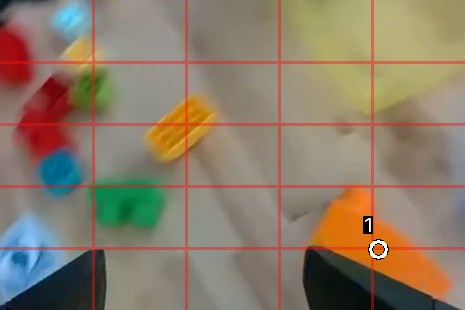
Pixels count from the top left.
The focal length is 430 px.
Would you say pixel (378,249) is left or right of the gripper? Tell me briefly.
Confirmed: right.

